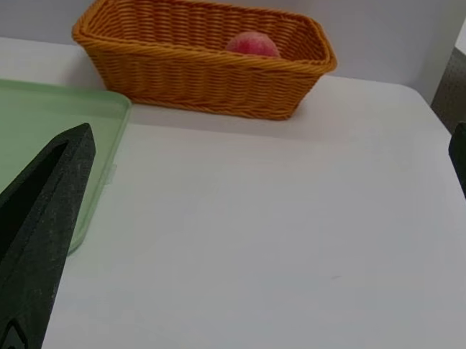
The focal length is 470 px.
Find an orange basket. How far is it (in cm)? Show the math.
Position in the image: (228, 77)
Edges: (75, 40), (328, 72)
Apparent span = √((328 - 75)² + (72 - 40)²) = 255 px
Physical span ≈ 26.5 cm
Depth = focal length × physical span / apparent span = 470 × 26.5 / 255 = 48.8 cm
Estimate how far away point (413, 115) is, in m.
0.622
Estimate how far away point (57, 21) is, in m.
0.666
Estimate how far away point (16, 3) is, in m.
0.651
